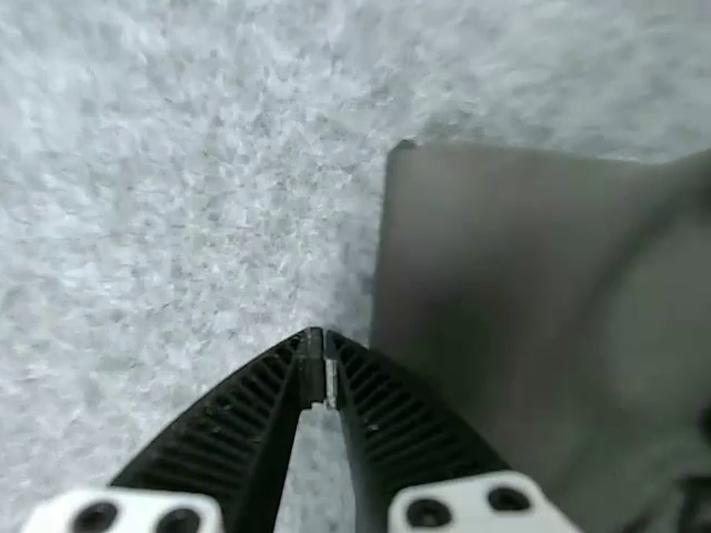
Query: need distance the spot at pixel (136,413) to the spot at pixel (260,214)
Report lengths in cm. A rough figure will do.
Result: About 7 centimeters.
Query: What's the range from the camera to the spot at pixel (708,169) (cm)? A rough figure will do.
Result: About 12 centimeters.
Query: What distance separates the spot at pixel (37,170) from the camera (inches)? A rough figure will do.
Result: About 5 inches.
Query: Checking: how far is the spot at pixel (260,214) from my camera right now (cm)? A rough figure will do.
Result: About 12 centimeters.
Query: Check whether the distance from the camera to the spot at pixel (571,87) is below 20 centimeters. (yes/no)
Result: Yes.
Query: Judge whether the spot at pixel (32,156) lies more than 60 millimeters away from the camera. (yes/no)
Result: Yes.
